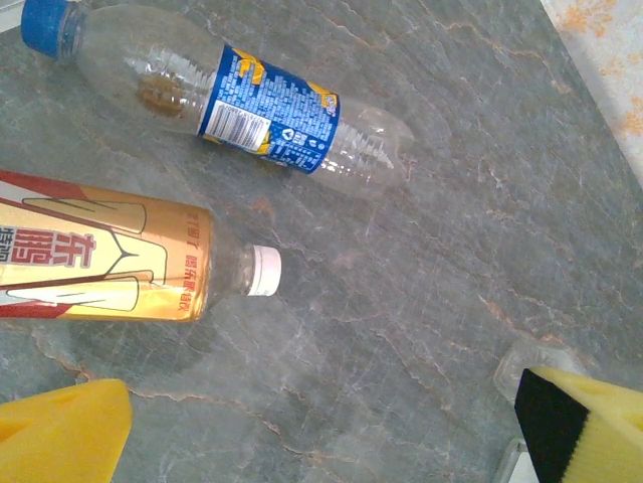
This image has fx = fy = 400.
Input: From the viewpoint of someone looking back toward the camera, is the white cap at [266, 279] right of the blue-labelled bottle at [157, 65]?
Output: no
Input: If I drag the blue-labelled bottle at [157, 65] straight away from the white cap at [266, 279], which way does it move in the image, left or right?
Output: left
